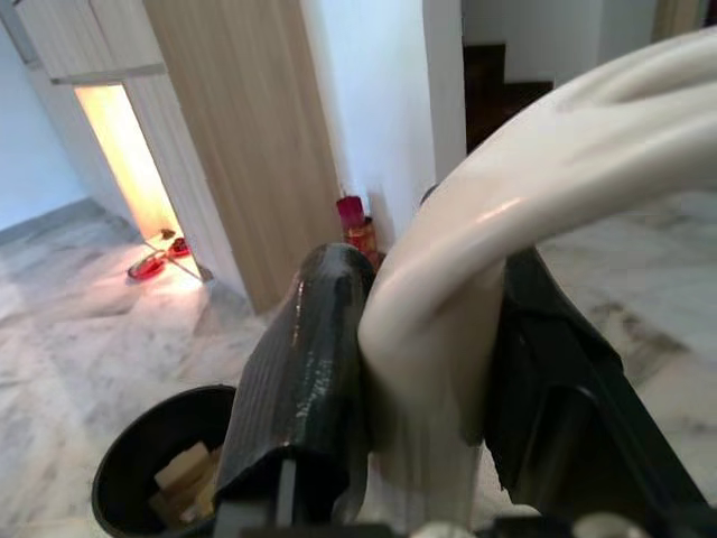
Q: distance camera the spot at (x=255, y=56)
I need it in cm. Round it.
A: Around 119 cm
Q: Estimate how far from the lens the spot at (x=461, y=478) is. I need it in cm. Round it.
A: Around 8 cm
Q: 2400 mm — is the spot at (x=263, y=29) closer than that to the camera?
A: Yes
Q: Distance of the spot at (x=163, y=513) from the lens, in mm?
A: Around 835 mm
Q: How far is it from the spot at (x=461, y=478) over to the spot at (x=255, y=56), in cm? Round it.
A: Around 129 cm
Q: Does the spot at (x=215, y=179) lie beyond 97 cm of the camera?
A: Yes
